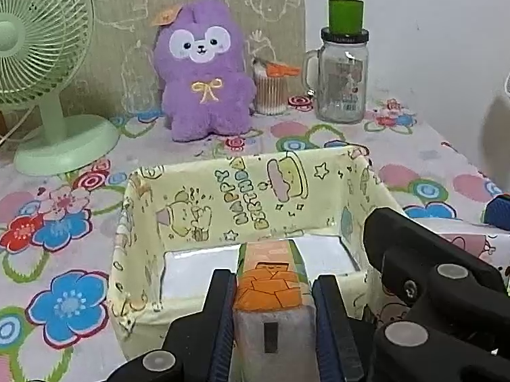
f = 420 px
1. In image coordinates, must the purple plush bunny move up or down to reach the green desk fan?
up
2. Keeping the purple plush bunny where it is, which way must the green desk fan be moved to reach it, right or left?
right
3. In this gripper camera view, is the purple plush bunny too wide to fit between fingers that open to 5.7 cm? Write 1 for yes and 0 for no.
1
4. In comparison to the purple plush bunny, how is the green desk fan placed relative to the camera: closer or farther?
closer
